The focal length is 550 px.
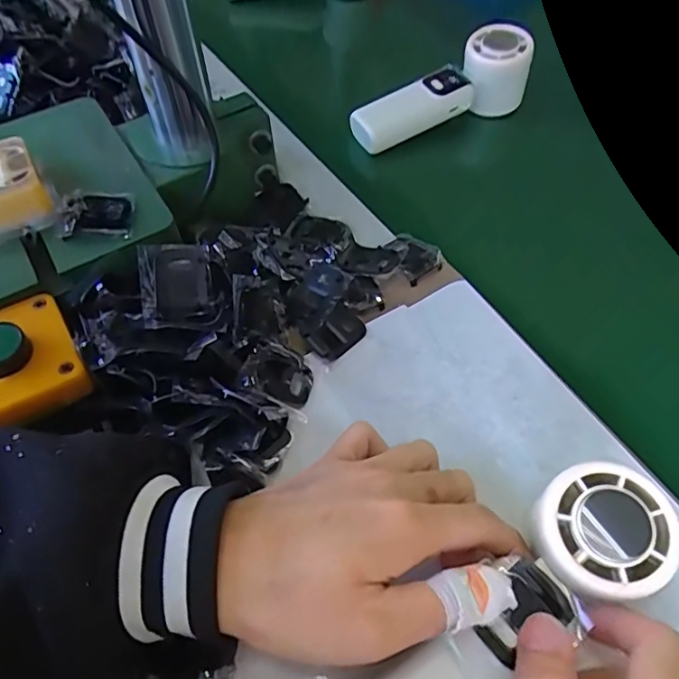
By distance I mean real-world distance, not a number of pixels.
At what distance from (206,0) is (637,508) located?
565 mm

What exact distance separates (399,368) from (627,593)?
165 mm

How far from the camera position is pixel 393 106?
45.9cm

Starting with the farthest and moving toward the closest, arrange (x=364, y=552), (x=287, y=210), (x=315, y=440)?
(x=287, y=210) → (x=315, y=440) → (x=364, y=552)

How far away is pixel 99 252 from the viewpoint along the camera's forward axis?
1.107ft

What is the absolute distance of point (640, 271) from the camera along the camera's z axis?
0.616 m

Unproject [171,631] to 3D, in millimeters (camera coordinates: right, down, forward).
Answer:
(-65, 112, 213)

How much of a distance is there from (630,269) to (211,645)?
573 millimetres

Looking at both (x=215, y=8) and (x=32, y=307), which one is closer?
(x=32, y=307)

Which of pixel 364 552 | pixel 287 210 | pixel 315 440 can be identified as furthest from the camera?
pixel 287 210

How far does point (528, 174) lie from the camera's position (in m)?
0.558

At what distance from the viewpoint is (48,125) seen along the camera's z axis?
0.399 meters

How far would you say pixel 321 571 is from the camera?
0.213m

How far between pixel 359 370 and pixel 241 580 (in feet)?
0.516

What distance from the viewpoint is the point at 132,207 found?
0.355 metres

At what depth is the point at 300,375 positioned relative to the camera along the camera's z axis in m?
0.332

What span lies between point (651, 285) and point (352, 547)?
54.5 centimetres

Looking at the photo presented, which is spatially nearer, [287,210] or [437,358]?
[437,358]

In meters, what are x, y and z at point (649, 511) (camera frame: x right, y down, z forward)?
(0.132, 0.073, 0.235)

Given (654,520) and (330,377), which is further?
(330,377)

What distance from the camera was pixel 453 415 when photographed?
32.3 centimetres

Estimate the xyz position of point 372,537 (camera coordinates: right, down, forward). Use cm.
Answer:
(1.3, 7.9, 22.0)

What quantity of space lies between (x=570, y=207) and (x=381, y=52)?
320mm
